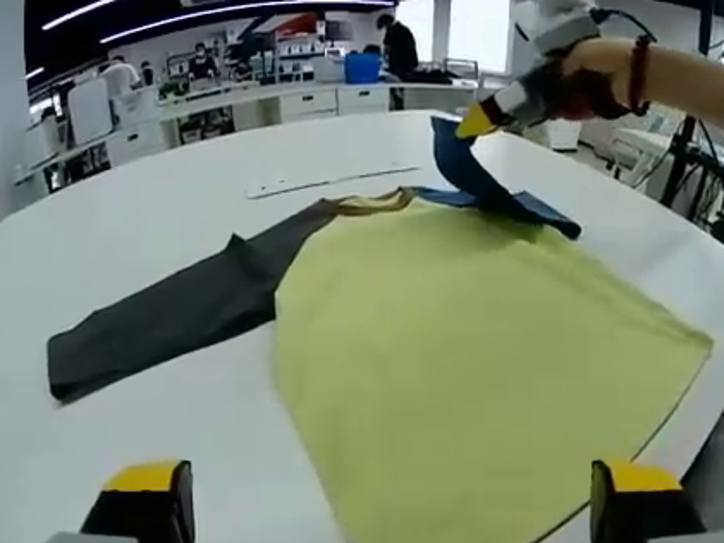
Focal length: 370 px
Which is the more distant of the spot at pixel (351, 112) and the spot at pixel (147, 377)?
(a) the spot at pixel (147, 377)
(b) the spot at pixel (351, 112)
b
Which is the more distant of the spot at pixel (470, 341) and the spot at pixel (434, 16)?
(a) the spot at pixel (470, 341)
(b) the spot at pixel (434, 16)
b
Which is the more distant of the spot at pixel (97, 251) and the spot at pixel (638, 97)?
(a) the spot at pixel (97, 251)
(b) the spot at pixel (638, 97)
a
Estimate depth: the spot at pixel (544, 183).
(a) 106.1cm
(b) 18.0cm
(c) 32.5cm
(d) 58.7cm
d
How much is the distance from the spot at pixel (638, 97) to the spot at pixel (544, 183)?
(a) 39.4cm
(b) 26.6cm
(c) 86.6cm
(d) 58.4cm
a
